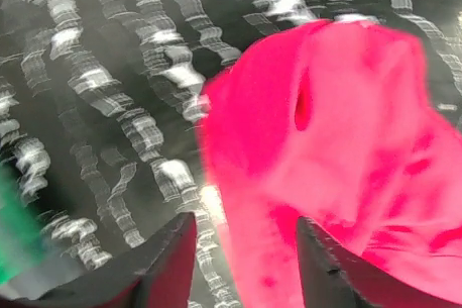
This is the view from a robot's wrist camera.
* **lateral correction for the cloth located at x=434, y=206:** right 14 centimetres
* **TCP approach distance the cloth located at x=434, y=206:** 9 centimetres
